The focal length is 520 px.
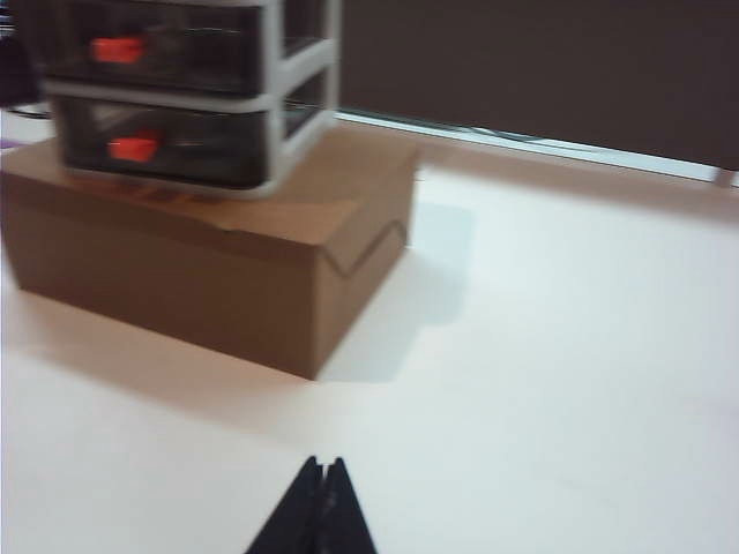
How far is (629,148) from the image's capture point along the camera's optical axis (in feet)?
2.000

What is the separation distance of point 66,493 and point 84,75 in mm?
205

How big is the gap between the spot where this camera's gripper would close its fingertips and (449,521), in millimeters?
167

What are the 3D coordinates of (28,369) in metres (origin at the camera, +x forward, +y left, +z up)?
(0.299, 0.198, -0.054)

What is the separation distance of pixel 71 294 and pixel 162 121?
143 mm

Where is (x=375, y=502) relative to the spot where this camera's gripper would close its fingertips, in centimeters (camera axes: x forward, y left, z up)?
(14.9, -0.9, -6.8)

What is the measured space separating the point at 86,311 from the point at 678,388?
37.8 centimetres

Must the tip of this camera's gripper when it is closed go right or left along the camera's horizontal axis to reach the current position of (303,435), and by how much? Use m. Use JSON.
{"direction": "left", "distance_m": 0.029}

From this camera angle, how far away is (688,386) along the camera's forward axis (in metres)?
0.324

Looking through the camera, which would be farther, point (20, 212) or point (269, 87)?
point (20, 212)

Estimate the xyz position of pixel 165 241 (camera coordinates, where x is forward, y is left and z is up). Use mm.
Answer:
(290, 116, 18)

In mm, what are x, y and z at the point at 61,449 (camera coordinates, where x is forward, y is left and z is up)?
(257, 153, -85)

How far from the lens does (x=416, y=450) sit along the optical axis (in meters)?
0.271

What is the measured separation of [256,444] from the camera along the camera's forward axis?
0.876 feet

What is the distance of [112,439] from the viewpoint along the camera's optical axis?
0.868 ft

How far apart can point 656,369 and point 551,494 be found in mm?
131

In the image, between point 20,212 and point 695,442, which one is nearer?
point 695,442

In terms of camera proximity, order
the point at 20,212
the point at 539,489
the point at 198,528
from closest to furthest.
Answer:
the point at 198,528 → the point at 539,489 → the point at 20,212

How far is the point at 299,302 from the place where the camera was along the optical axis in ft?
0.924

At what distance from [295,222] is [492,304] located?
17.2 centimetres

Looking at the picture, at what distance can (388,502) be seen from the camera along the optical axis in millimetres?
245

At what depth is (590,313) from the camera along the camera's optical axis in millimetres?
381

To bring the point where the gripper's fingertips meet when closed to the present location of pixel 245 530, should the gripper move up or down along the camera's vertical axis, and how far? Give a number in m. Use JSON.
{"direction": "down", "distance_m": 0.074}

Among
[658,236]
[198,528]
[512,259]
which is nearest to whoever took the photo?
[198,528]

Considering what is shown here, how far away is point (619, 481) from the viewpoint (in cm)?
26.3

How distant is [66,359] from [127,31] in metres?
0.186
